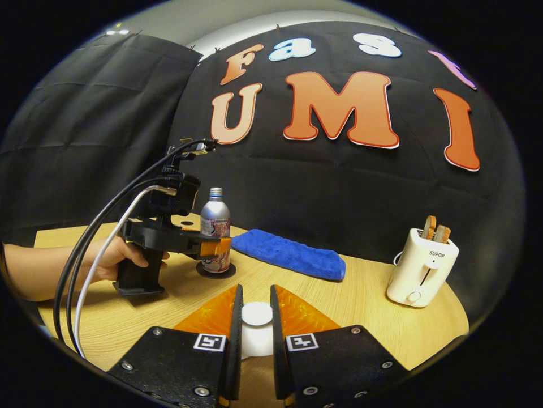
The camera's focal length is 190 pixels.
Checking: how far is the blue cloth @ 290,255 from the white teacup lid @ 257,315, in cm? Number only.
38.0

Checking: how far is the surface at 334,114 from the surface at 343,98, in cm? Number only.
7.2

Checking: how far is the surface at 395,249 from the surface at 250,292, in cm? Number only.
44.5

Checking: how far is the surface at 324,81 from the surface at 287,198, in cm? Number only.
48.1

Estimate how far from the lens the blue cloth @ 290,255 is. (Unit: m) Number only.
0.470

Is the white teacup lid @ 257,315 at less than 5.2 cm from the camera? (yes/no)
no

